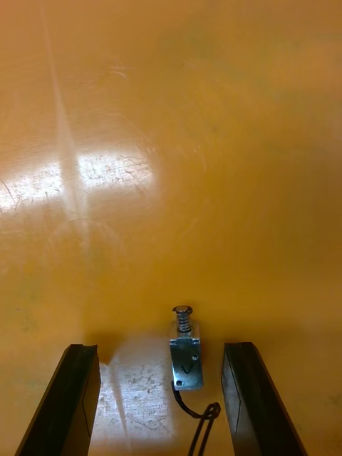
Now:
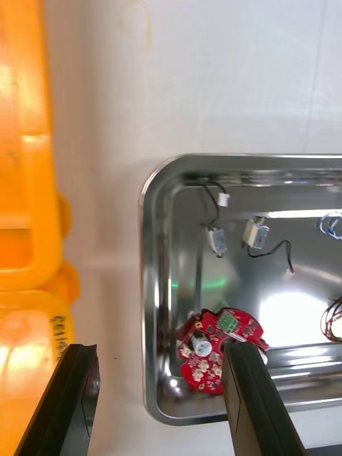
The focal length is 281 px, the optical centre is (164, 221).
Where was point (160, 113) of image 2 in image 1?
out of view
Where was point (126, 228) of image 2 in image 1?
out of view
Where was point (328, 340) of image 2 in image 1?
out of view
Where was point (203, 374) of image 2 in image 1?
out of view
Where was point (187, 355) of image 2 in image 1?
out of view
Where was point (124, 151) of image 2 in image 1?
out of view
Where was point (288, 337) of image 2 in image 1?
out of view
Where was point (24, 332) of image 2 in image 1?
out of view
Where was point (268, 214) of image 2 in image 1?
out of view
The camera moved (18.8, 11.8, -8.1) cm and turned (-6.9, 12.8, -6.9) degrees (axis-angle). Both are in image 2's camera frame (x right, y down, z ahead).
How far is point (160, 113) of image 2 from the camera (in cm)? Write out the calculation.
In image 1: out of view, so can't triangulate
Depth: about 21.8 cm
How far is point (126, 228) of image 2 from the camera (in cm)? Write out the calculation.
In image 1: out of view, so can't triangulate
Depth: about 24.1 cm
